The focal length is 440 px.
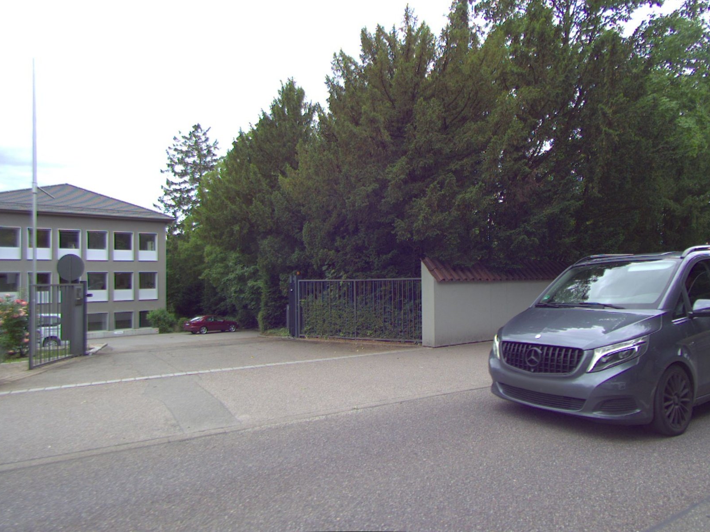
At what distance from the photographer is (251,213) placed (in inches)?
587

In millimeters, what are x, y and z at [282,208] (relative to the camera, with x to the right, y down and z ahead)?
(-2285, -1757, 13844)

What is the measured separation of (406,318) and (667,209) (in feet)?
61.8

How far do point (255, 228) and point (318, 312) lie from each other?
635cm

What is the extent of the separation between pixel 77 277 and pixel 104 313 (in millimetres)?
33812

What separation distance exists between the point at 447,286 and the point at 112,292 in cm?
3858

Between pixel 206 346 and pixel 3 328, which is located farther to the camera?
pixel 3 328

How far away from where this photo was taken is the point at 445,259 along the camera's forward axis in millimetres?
10484

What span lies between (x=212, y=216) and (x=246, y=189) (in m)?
1.58

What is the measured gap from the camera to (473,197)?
10.1 metres

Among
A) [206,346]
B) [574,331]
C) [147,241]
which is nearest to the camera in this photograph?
[574,331]

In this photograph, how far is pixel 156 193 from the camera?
61.6m

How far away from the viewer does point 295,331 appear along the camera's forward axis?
1285cm

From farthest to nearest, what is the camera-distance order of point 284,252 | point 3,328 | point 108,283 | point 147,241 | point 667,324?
point 147,241 → point 108,283 → point 284,252 → point 3,328 → point 667,324

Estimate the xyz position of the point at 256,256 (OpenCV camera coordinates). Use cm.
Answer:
(-328, -30, 1459)

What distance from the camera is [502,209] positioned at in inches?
451

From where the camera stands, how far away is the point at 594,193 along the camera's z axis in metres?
11.9

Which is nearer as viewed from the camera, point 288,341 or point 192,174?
point 288,341

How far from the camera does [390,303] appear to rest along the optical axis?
11074 mm

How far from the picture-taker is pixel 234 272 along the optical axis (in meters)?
36.9

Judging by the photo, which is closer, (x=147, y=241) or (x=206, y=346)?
(x=206, y=346)

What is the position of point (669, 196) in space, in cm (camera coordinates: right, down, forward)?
(1377, -292, 1897)

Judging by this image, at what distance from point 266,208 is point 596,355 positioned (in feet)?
40.0
